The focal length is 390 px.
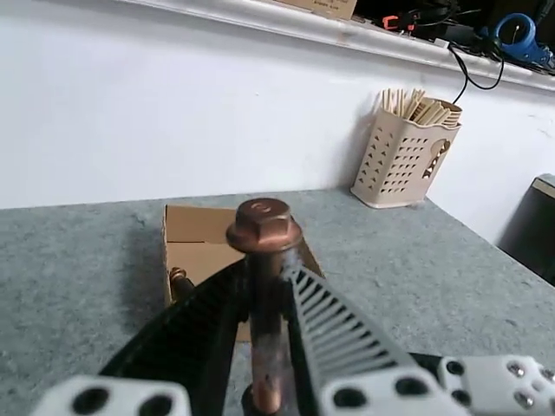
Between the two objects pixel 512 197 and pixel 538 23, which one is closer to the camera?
pixel 538 23

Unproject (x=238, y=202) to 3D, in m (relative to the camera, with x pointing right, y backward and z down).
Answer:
(-0.060, -0.593, -0.008)

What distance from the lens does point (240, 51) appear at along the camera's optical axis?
49.0cm

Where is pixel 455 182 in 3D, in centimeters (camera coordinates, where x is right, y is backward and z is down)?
(40.1, -88.5, -5.7)

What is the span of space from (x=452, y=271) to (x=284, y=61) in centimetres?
37.7

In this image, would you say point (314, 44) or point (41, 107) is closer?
point (41, 107)

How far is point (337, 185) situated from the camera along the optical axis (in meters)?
0.717

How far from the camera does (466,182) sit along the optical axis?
906 millimetres

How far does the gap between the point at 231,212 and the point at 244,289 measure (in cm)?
35.1

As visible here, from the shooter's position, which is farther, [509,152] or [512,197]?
[512,197]

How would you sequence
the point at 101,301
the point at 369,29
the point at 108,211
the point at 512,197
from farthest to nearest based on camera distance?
the point at 512,197 > the point at 369,29 > the point at 108,211 > the point at 101,301

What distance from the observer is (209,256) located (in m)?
0.459

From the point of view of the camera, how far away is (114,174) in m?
0.493

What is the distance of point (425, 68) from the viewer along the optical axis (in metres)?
0.667

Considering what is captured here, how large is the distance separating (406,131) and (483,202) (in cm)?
52.1

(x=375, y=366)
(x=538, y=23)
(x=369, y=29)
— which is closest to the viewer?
(x=375, y=366)

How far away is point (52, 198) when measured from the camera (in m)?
0.471

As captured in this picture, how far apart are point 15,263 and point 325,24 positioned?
17.43 inches

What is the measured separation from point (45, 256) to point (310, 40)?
40.3 centimetres

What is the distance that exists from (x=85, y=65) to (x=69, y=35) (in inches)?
1.25

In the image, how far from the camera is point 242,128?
0.550 meters

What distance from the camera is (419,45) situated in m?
0.594

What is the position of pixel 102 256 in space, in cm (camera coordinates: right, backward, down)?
(-18.9, -42.2, 5.2)
